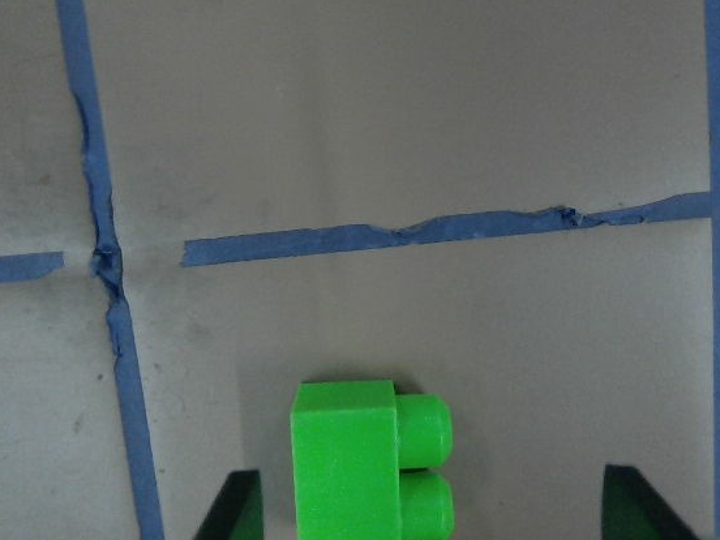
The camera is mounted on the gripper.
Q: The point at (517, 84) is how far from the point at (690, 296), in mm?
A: Around 109 mm.
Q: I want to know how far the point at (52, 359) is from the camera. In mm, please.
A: I'd say 243 mm.
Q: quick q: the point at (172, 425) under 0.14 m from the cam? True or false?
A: false
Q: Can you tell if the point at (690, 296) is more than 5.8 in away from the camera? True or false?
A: true
